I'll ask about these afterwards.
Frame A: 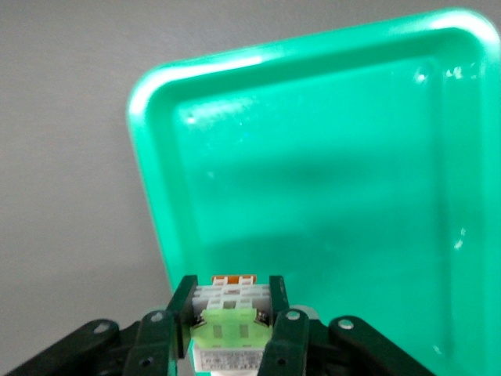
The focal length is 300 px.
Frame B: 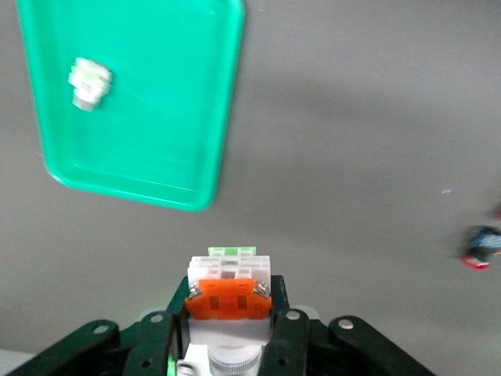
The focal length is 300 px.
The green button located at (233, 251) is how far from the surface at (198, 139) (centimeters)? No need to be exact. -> ~35cm
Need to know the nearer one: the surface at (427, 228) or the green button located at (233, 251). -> the green button located at (233, 251)
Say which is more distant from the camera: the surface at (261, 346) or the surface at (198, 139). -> the surface at (198, 139)
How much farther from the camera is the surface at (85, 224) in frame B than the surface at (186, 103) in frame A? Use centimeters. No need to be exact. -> 34cm
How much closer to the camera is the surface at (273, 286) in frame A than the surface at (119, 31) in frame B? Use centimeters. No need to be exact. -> 25cm
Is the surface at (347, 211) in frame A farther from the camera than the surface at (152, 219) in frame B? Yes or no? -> no
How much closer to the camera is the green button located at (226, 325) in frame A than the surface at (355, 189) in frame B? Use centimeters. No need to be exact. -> 37cm
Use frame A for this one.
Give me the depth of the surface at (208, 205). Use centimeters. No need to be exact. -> ~25cm
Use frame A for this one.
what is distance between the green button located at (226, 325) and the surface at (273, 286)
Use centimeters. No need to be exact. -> ~3cm
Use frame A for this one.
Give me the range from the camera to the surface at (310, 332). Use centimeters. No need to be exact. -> ~11cm
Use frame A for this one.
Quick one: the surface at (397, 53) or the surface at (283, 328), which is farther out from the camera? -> the surface at (397, 53)
